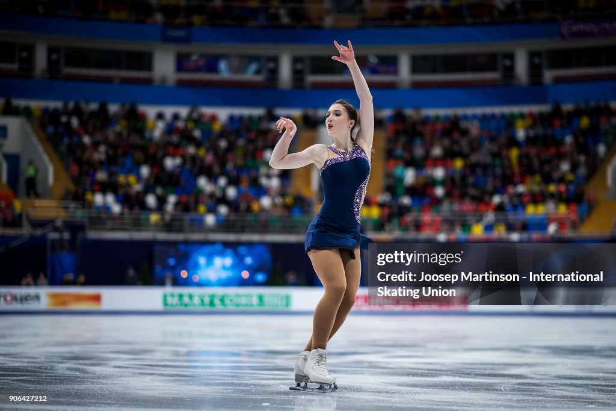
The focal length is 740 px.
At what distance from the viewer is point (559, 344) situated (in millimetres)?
11578

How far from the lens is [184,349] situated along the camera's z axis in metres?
10.0

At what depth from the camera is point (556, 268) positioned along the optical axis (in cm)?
716

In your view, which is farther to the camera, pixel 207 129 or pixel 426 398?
pixel 207 129

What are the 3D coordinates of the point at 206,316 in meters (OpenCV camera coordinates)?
(-2.91, 3.19, 21.20)

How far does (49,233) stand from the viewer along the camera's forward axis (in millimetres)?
23969

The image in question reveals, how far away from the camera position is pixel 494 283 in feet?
23.4

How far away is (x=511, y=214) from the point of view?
26.2 meters

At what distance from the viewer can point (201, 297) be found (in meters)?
22.6

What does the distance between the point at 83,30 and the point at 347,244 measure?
3190cm

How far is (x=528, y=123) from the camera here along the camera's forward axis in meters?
33.0

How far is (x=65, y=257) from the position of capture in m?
24.1

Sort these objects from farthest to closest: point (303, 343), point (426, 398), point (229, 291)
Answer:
point (229, 291), point (303, 343), point (426, 398)

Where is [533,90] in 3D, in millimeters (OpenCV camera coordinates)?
(10624, -5418, 34875)

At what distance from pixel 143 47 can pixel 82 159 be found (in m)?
10.5

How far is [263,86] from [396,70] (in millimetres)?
6867

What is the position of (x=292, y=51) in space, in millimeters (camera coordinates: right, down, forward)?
(-785, -7881, 37844)

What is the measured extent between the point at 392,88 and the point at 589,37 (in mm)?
9298

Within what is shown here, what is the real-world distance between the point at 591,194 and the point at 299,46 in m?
16.2

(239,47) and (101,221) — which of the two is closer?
(101,221)

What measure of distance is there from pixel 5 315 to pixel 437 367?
15475mm

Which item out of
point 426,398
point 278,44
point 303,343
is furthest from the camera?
point 278,44

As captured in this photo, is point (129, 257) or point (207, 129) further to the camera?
point (207, 129)
